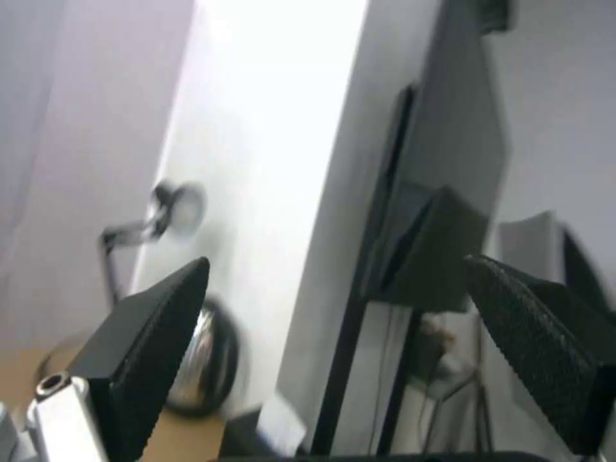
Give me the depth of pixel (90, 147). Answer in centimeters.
118.0
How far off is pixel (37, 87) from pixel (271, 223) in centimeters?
93.3
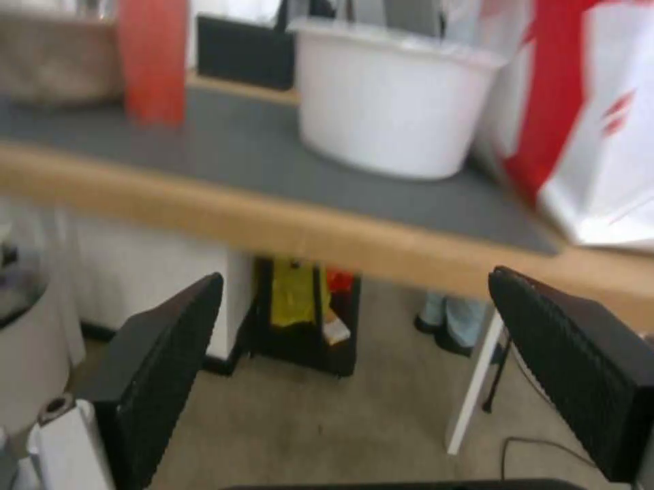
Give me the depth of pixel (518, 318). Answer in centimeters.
10.8
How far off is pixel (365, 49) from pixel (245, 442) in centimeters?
97.5
